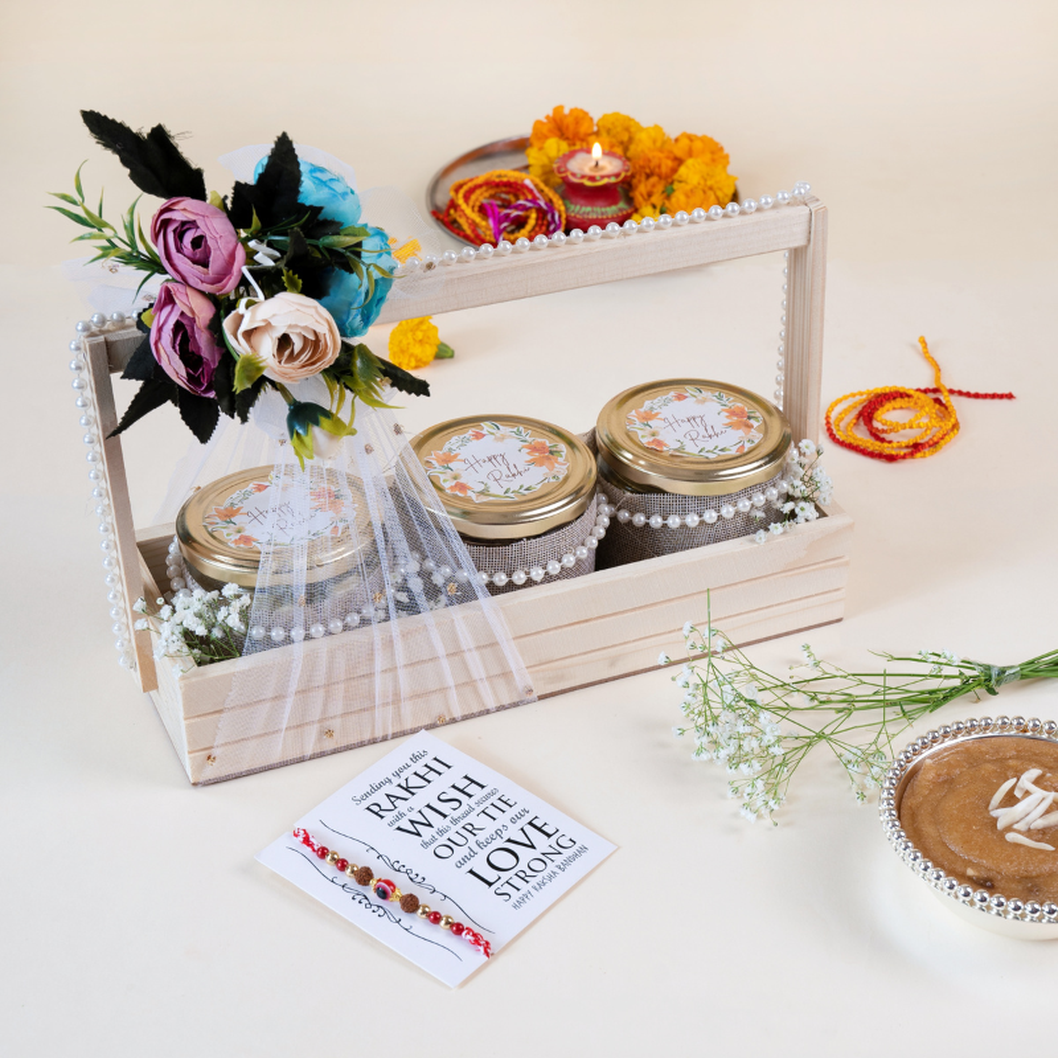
The real-world distance between the glass jar at column 290, row 541 and the rakhi bracelet on card at column 392, row 893 is approximately 13.2 centimetres.
The maximum extent of the rakhi bracelet on card at column 392, row 893 is roughly 7.9 centimetres.
Physically, the glass jar at column 290, row 541 is about 7.7 centimetres in length.
